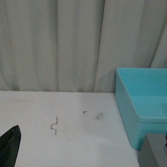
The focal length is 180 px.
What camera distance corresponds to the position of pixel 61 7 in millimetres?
451

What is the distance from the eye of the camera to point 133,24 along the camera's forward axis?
1.584 feet

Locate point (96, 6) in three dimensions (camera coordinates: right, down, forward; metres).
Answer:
(0.032, -0.195, 0.463)

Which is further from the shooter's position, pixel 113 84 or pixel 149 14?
pixel 113 84

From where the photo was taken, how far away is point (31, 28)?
1.565 ft

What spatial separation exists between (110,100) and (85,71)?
12.4 cm

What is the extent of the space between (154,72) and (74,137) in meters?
0.319

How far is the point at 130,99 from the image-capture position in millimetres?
409

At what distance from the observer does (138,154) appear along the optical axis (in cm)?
40.0

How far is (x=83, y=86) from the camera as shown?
60.3cm

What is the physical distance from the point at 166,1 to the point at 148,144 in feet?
1.186

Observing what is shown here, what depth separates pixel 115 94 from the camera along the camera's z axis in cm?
58.2

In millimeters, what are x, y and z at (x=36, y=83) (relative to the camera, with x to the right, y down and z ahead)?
(-156, 1, 588)

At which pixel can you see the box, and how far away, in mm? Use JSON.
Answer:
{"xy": [141, 123], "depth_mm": 363}

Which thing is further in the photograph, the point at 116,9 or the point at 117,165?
the point at 116,9

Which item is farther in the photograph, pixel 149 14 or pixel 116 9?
pixel 149 14

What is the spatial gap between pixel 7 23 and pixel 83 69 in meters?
0.255

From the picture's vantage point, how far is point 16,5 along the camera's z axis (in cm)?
44.2
